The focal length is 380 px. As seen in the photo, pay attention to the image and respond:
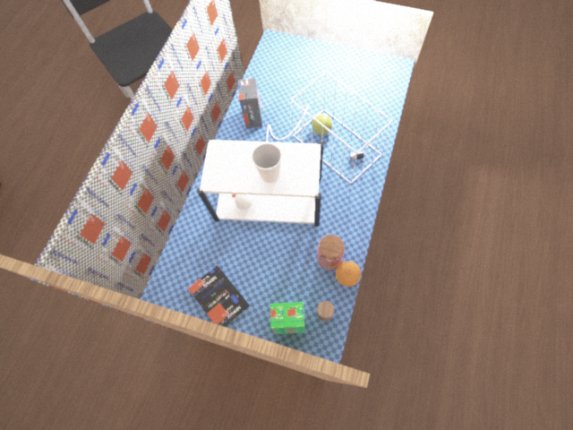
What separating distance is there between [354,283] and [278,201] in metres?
0.39

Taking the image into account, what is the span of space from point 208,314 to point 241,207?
0.36 metres

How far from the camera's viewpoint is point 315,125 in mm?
1413

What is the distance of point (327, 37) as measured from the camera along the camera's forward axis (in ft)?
5.36

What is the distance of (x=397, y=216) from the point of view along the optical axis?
7.167 ft

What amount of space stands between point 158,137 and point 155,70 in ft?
0.77

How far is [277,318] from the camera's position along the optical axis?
1.05 m

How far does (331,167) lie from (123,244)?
0.80 metres

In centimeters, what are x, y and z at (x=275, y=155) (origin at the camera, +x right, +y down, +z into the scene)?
(-3.2, -17.3, 110.6)

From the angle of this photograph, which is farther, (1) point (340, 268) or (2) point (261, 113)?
(2) point (261, 113)

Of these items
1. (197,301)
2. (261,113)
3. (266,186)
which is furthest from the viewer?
(261,113)

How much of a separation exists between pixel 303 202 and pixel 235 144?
0.32 m

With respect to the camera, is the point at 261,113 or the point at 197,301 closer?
the point at 197,301

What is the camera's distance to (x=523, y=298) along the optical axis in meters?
1.96

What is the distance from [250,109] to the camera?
1395mm

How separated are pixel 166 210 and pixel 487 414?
5.742 feet

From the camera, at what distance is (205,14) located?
1494 millimetres

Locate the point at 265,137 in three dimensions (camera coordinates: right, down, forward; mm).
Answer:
(-81, -300, 1475)

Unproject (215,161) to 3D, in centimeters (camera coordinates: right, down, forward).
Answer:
(-22.0, -16.4, 117.9)

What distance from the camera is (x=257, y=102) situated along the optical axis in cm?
136.3

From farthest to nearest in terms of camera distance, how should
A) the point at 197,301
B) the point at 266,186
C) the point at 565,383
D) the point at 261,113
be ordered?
1. the point at 565,383
2. the point at 261,113
3. the point at 197,301
4. the point at 266,186

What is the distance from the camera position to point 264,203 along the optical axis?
1.35 m
